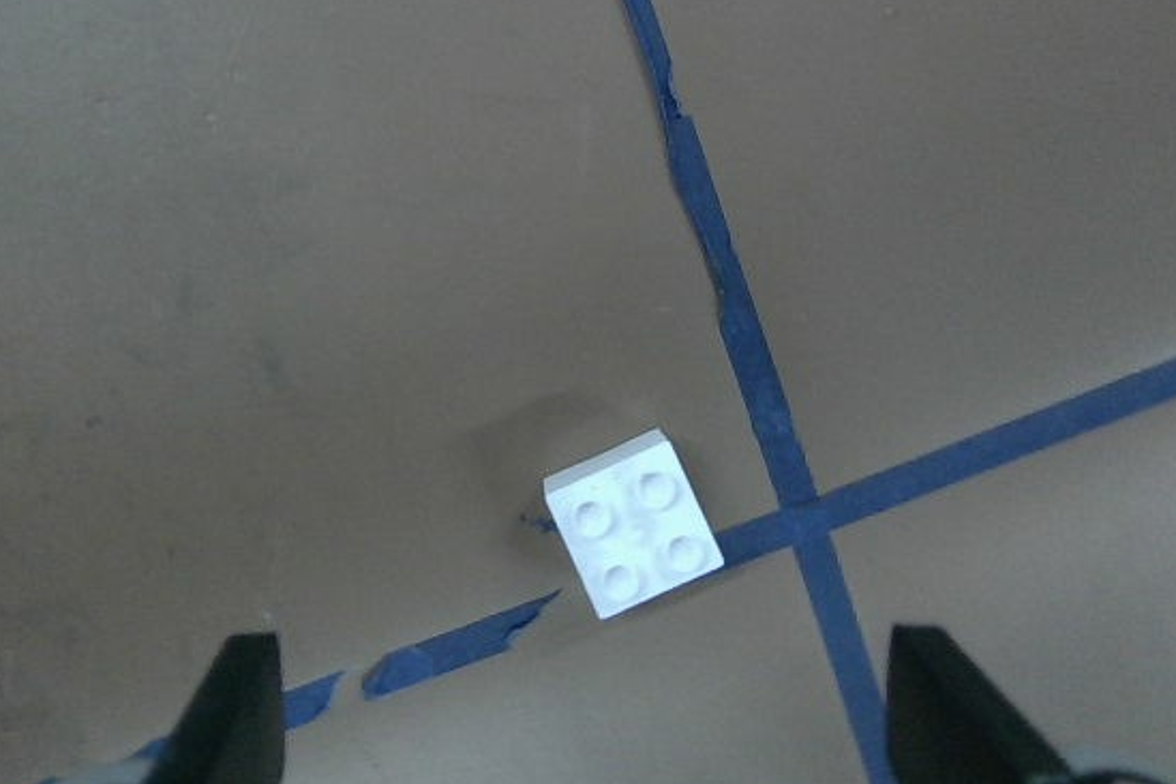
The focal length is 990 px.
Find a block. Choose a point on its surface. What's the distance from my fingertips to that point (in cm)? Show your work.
Where the fingertips would meet: at (581, 661), depth ≈ 16.0 cm
Block: at (626, 510), depth ≈ 22.7 cm
Ahead = object depth - fingertip depth = 22.7 - 16.0 = 6.7 cm
Right of the fingertips ≈ 1.5 cm
Down from the fingertips ≈ -0.9 cm
Straight-line distance = sqrt(ahead^2 + right^2 + down^2) = sqrt(6.7^2 + 1.5^2 + (-0.9)^2) = 6.9 cm
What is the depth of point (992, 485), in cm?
25.1
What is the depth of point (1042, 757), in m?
0.110
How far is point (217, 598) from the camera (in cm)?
24.8
